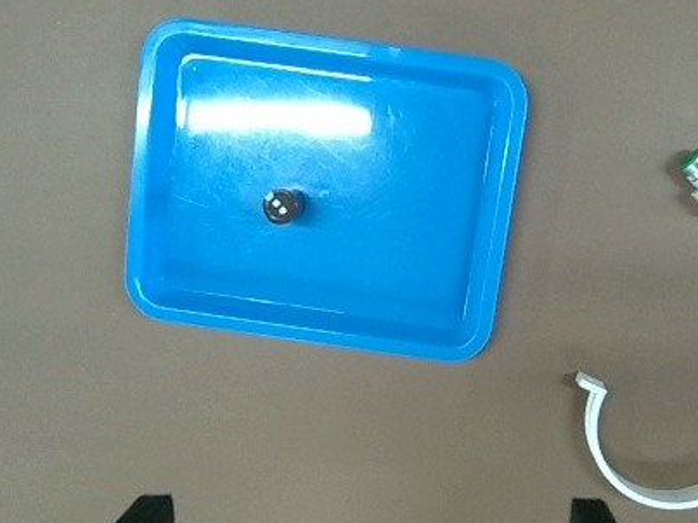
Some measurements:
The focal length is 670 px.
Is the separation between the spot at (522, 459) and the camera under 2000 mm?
Yep
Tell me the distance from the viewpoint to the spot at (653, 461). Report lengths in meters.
About 0.61 m
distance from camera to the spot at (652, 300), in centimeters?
About 59 cm
